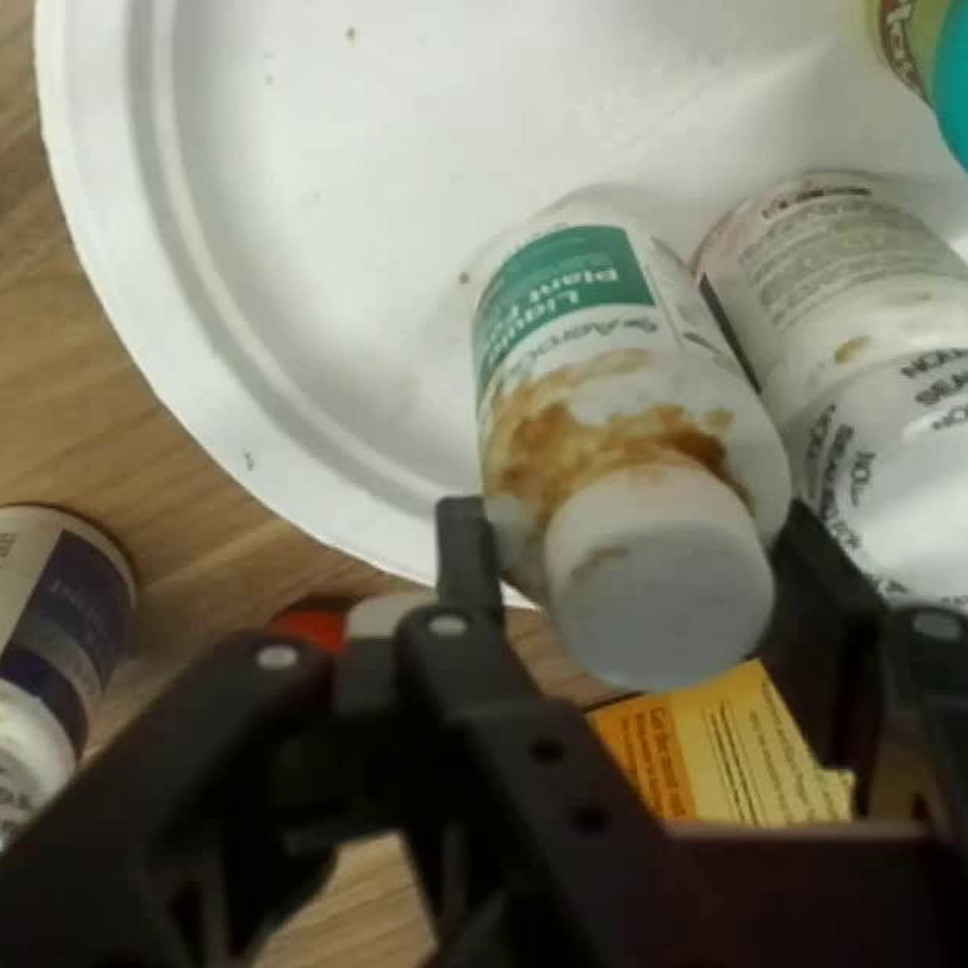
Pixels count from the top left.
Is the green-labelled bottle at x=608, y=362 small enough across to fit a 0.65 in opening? No.
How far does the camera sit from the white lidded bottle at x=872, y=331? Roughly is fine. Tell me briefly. Looks like 7 in.
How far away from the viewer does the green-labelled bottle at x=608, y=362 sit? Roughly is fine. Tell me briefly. I'd estimate 6 in.
